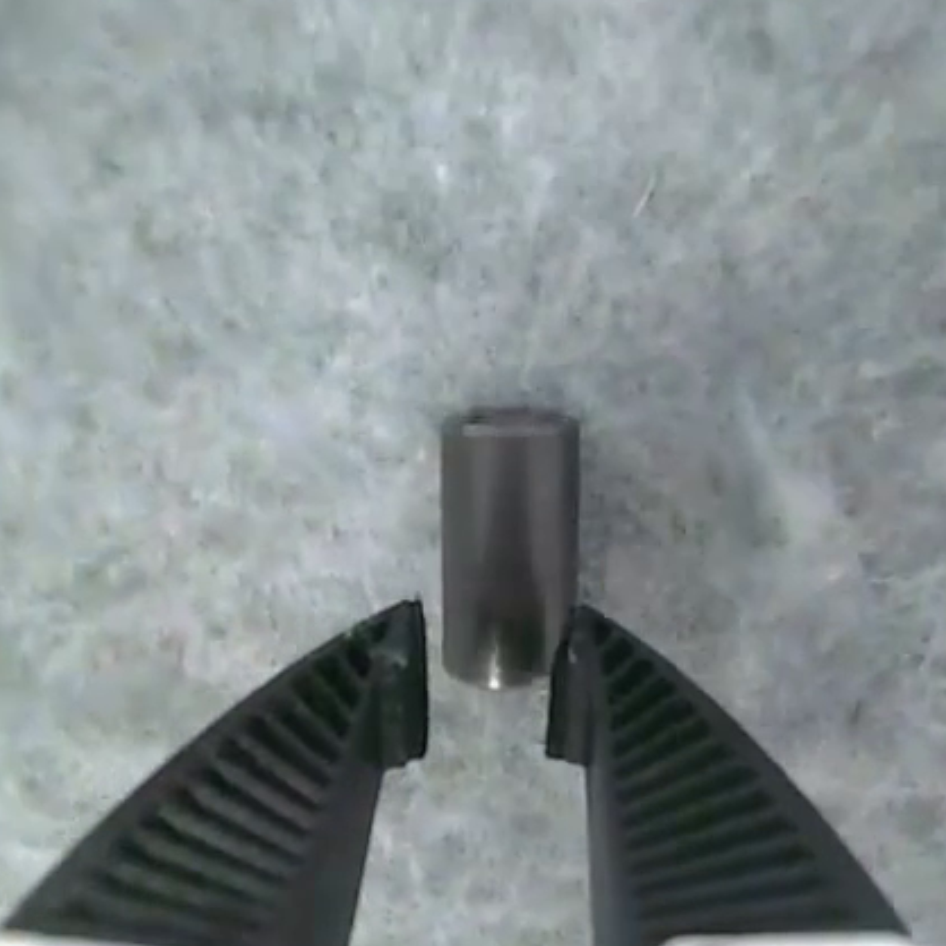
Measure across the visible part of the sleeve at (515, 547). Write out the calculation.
True size ≈ 1.7 cm
Edge pixels: (442, 547), (578, 547)
Size in the image = 578 − 442 = 136 px
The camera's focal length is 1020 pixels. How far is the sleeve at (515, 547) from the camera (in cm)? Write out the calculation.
Depth = focal length × true size ÷ size in the image = 1020 × 1.7 ÷ 136 = 12.8 cm
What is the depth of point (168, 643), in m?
0.144
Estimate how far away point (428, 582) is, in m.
0.142
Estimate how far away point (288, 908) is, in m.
0.081
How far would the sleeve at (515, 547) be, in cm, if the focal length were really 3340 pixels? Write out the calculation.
Depth = focal length × true size ÷ size in the image = 3340 × 1.7 ÷ 136 = 41.8 cm
